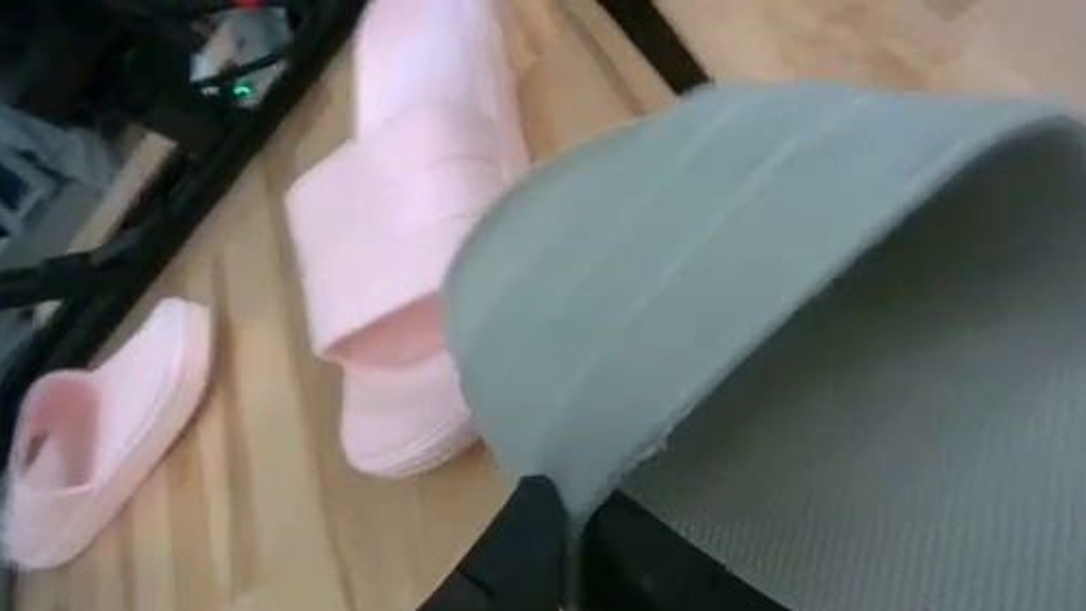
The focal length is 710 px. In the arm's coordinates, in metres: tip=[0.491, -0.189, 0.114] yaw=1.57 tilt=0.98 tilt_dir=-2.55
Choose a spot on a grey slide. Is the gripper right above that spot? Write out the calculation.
Grey slide: pixel (697, 296)
Spot straight below the gripper: (824, 582)
Error right in the picture ≈ 0.023 m (measured parallel to the ground, though from here the point appears left of the landing spot)
Error up in the picture ≈ 0.027 m
Picture right, in the arm's axes = (cos(yaw), sin(yaw)) = (cos(1.57), sin(1.57)) = (0.001, 1.000)
Picture up, in the arm's axes = (-sin(yaw), cos(yaw)) = (-1.000, 0.001)
Move = error right × picture right + error up × picture up = 0.023 × (0.001, 1.000) + 0.027 × (-1.000, 0.001) = (-0.027, 0.023) m
New position = tip + move = (0.491, -0.189) + (-0.027, 0.023) = (0.464, -0.166) m
Distance to move = √((-0.027)² + 0.023²) = 0.035 m
Lined up (within 0.02 m)? 0.035 ≥ 0.02, so no
